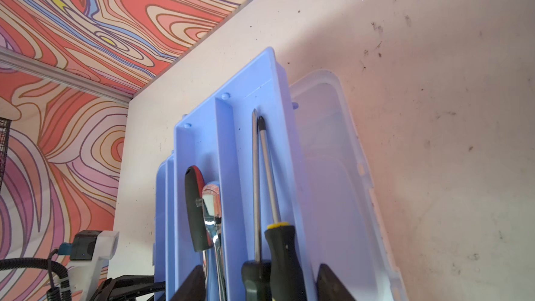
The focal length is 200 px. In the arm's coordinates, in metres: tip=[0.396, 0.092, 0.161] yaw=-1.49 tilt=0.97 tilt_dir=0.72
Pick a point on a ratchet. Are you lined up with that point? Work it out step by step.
Ratchet: pixel (212, 211)
Going straight down, the gripper lands at: (350, 243)
Offset right in the picture ≈ -0.057 m
Offset up in the picture ≈ 0.029 m
Picture right, in the arm's axes = (cos(yaw), sin(yaw)) = (cos(-1.49), sin(-1.49)) = (0.081, -0.997)
Picture up, in the arm's axes = (-sin(yaw), cos(yaw)) = (0.997, 0.081)
Move = offset right · picture right + offset up · picture up = -0.057 · (0.081, -0.997) + 0.029 · (0.997, 0.081) = (0.024, 0.059) m
Target = tip + move = (0.396, 0.092) + (0.024, 0.059) = (0.420, 0.151) m
Distance to move = √(0.024² + 0.059²) = 0.064 m
Lined up (within 0.02 m)? 0.064 ≥ 0.02, so no
